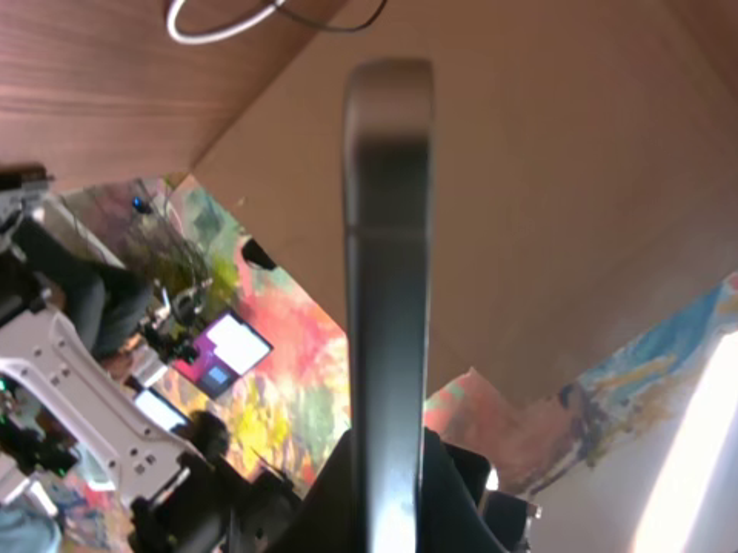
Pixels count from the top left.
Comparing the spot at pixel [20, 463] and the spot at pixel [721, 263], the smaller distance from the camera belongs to the spot at pixel [721, 263].
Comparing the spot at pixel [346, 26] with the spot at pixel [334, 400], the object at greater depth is the spot at pixel [334, 400].
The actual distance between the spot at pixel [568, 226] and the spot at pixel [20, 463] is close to 1.604 m.
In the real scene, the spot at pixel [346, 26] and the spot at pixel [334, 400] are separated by 2.306 m, point to point.
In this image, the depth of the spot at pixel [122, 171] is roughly 0.732 m.
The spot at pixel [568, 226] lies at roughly 0.824 m from the camera.
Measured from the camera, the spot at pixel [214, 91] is 0.735 m away.
